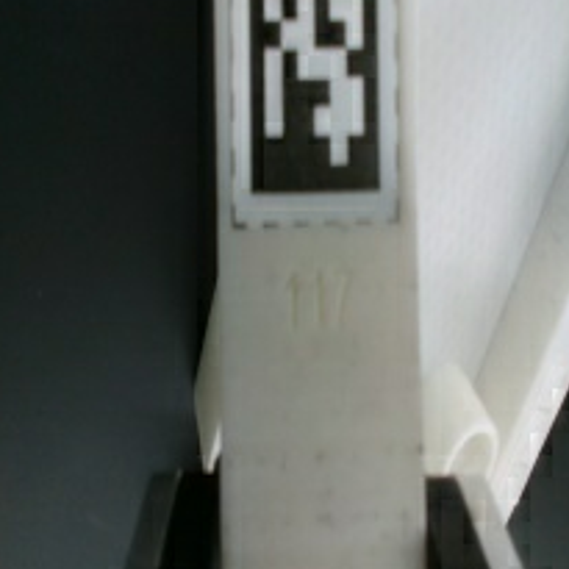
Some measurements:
The depth of point x=31, y=45 exceeds that of point x=226, y=409 by five centimetres.
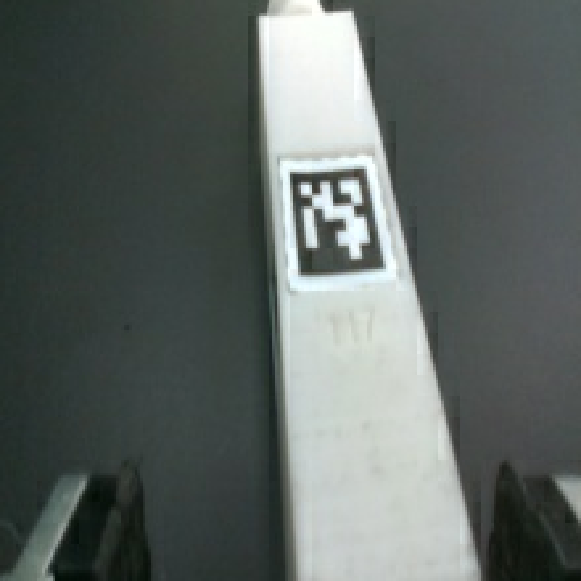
The depth of point x=217, y=452 exceeds that of point x=96, y=495 by four centimetres.
